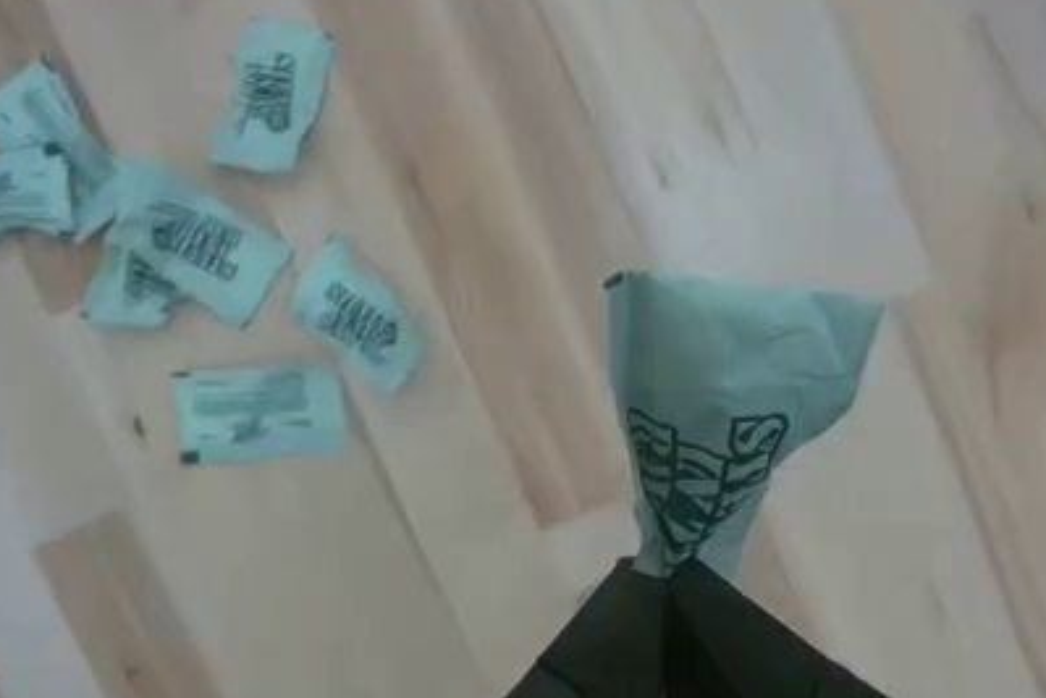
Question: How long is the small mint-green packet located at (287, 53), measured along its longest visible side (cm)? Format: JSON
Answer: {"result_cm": 5.3}

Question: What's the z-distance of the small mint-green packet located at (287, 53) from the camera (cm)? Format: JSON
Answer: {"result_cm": 29.9}

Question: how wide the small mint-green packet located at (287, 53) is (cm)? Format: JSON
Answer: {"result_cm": 3.1}

